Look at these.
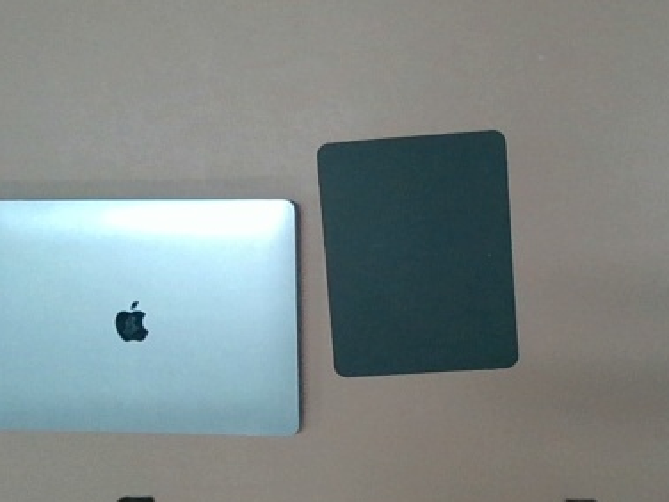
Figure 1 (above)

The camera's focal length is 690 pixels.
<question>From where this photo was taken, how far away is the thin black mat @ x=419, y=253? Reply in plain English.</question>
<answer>Its depth is about 60.3 centimeters.</answer>
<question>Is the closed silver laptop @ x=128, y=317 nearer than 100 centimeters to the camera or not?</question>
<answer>yes</answer>
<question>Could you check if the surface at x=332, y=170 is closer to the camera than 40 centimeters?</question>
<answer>no</answer>
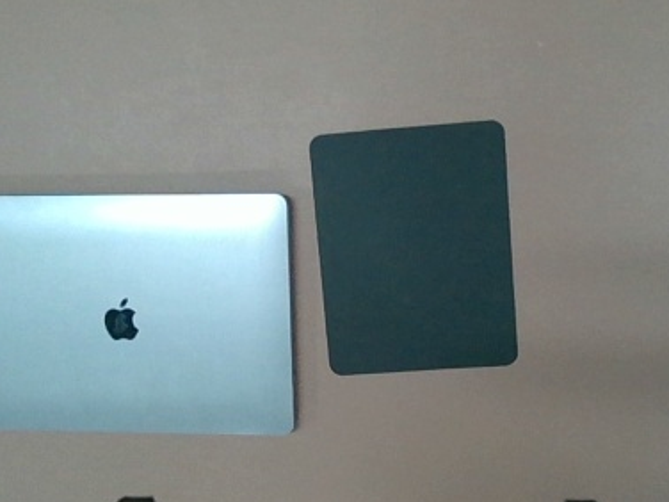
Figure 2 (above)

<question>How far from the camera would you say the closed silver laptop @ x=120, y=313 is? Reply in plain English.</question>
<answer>That's 62.4 centimeters.</answer>
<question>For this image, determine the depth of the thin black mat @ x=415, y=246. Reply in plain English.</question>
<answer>It's 58.6 centimeters away.</answer>
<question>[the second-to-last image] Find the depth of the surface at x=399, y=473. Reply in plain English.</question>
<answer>Roughly 62.1 centimeters.</answer>
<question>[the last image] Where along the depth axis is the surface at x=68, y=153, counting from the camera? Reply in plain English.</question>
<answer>The surface at x=68, y=153 sits about 62.7 centimeters away.</answer>
